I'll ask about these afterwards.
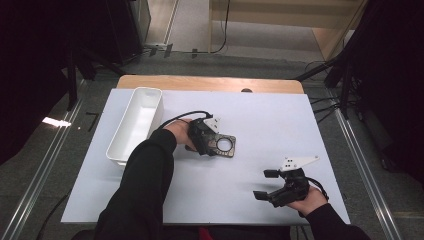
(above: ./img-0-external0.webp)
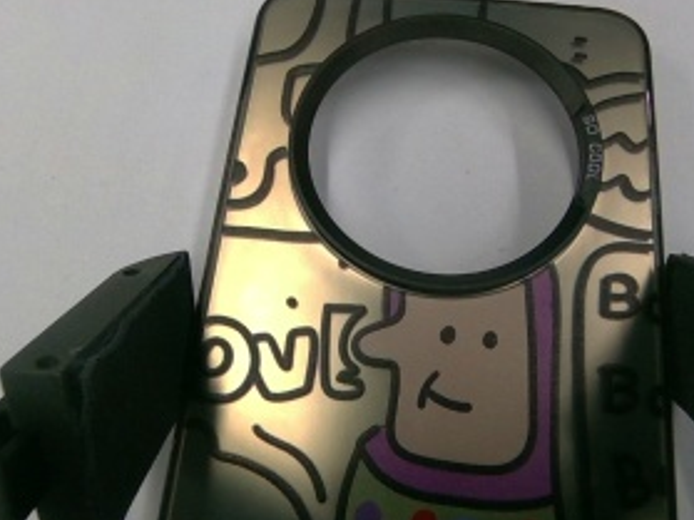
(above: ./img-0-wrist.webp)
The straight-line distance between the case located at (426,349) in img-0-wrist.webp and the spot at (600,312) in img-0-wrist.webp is 3 cm.
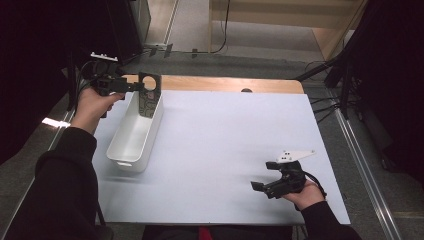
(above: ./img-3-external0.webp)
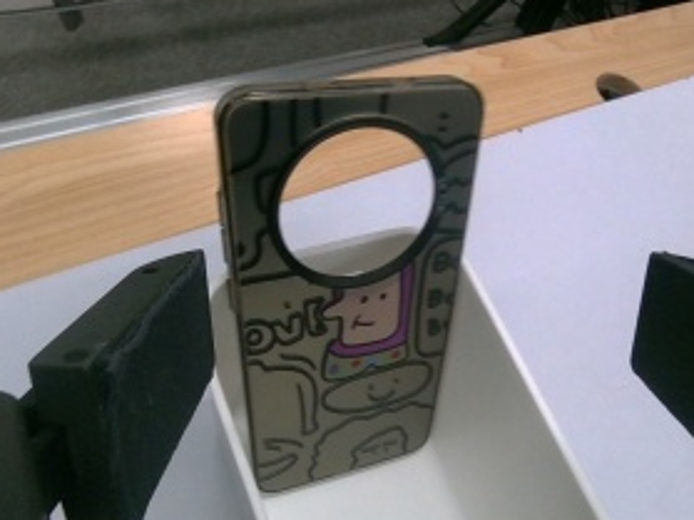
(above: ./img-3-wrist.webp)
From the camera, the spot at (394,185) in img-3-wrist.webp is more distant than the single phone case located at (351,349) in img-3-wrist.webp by 14 cm.
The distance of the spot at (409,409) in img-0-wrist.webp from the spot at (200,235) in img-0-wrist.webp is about 5 cm.
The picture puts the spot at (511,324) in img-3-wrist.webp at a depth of 30 cm.
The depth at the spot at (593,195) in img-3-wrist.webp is 36 cm.
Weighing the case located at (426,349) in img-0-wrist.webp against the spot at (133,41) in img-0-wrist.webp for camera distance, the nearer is the case located at (426,349) in img-0-wrist.webp.
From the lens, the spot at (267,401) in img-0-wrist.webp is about 9 cm away.
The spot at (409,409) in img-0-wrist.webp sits 9 cm from the camera.
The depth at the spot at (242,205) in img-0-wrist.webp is 10 cm.
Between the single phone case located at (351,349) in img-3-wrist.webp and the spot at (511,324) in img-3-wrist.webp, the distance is 14 cm.
